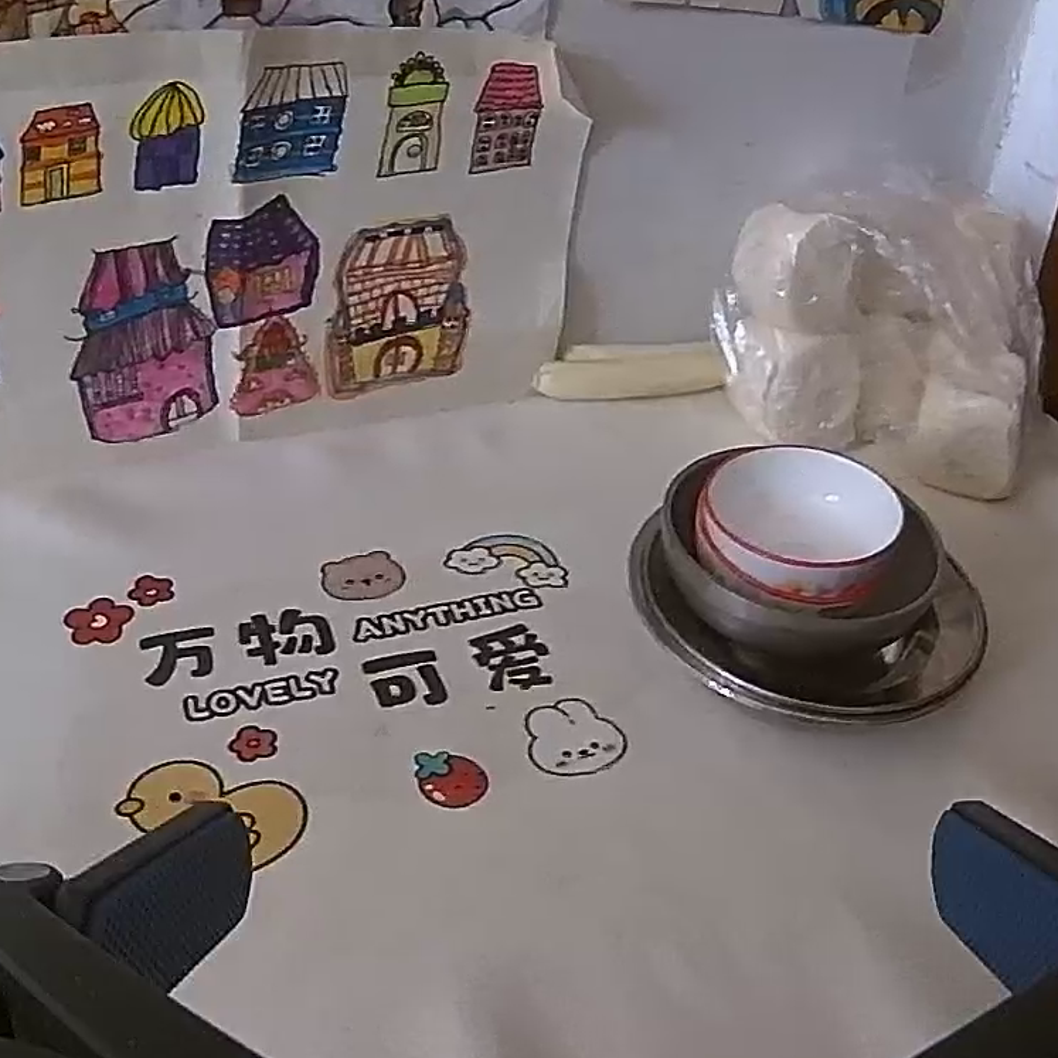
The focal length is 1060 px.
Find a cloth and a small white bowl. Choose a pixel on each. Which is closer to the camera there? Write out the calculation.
Cloth: pixel (701, 914), depth ~ 36.6 cm
Small white bowl: pixel (803, 523), depth ~ 45.1 cm
Depths: 36.6 < 45.1
Closer to the camera: cloth
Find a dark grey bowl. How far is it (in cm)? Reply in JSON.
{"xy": [764, 626], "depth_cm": 42.0}
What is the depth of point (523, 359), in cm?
62.3
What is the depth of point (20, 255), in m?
0.452
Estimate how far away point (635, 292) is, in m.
0.638
